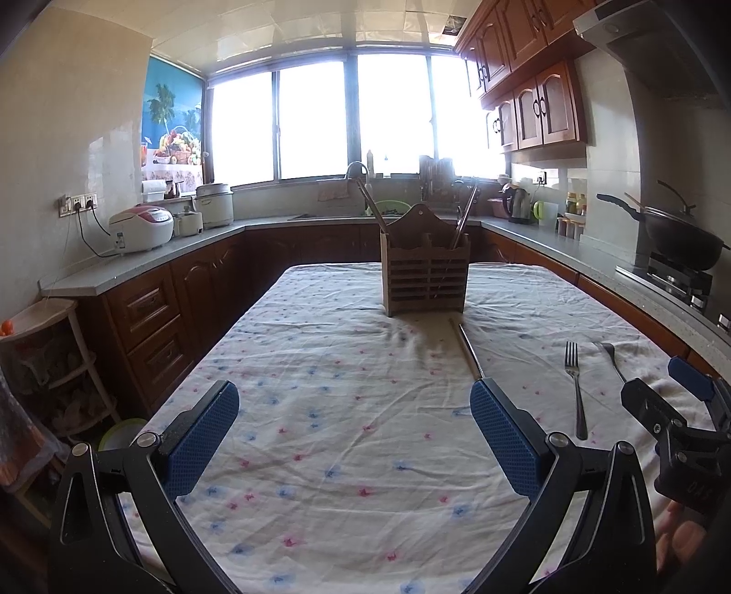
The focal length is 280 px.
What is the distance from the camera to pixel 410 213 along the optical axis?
47.7 centimetres

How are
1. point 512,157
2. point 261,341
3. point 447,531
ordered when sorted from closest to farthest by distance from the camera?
point 447,531 → point 261,341 → point 512,157

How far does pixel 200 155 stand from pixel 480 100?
2.34 meters

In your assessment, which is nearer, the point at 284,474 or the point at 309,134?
the point at 284,474

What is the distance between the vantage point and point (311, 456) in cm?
21.4

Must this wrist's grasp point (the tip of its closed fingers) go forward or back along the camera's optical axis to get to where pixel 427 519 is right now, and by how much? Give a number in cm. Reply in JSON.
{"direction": "forward", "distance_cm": 1.9}

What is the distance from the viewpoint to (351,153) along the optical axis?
6.774ft

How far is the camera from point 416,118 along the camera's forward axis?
190.8 cm

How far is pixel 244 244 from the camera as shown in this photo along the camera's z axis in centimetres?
164.7

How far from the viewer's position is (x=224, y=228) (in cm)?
157.8

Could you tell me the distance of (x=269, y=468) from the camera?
199mm

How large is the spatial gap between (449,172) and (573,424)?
6.205ft

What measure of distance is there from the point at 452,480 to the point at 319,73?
266.7 centimetres

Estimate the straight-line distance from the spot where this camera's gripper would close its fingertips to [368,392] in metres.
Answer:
0.18

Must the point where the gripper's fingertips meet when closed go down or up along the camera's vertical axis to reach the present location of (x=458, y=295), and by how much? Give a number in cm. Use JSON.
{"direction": "up", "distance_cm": 4.3}

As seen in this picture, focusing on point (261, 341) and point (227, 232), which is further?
point (227, 232)

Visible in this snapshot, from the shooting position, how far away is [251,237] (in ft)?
5.35

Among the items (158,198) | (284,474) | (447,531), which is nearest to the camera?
(447,531)

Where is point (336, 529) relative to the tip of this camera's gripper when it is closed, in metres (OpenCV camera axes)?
(-0.010, 0.125, 0.018)

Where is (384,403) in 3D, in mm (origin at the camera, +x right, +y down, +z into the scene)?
(34, 106, 276)

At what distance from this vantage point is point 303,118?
1995 millimetres

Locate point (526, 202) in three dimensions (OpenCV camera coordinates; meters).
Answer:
(1.072, -0.597, 1.420)

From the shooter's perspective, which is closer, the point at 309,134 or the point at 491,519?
the point at 491,519

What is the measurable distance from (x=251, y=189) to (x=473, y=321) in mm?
2155

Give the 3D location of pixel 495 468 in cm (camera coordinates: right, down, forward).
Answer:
(12.0, 14.1, 18.2)

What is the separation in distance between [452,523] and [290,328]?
14.12 inches

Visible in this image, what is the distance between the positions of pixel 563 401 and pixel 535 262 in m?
0.84
